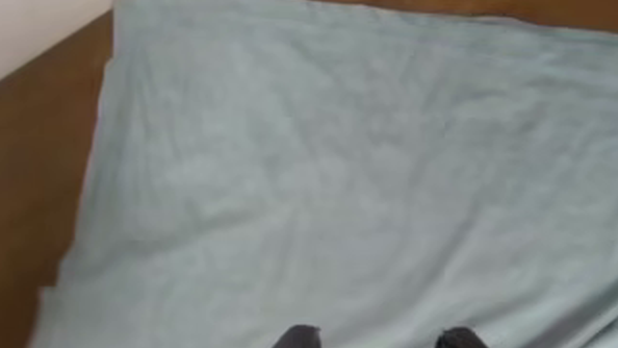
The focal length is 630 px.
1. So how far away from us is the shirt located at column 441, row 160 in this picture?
15.0 in
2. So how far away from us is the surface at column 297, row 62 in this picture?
16.9 in
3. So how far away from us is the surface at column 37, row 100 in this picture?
19.9 in
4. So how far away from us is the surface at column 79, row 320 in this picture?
17.9 in
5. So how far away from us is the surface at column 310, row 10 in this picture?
17.0 in
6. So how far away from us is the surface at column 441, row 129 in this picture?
15.2 in
